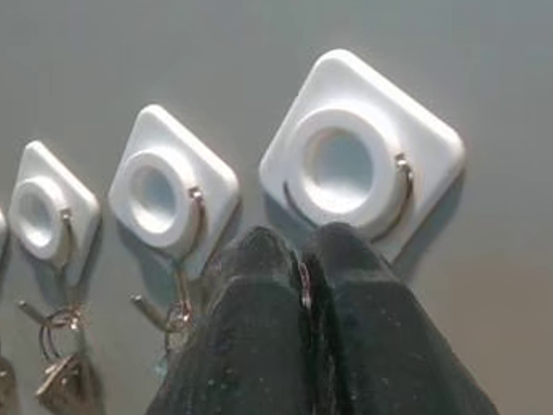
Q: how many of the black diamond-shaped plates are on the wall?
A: The plates are white, not black.
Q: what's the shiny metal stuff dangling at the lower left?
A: It's a set of keys on a ring.
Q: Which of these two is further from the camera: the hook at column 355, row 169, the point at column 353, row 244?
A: the hook at column 355, row 169
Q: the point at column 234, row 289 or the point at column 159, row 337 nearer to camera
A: the point at column 234, row 289
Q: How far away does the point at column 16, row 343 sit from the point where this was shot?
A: approx. 10.5 inches
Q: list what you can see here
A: White diamond-shaped wall hooks, keys on metal rings, a grey wall and the dark gripper fingers.
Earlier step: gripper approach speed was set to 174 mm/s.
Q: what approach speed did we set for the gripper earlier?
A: The approach speed was set to 174 mm/s.
